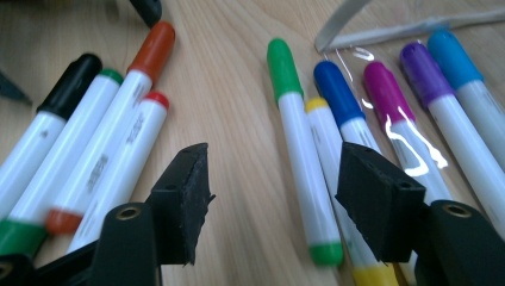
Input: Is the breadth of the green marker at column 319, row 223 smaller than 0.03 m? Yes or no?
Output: yes
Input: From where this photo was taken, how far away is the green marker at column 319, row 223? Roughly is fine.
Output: 0.12 m
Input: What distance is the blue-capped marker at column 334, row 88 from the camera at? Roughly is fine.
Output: 0.15 m
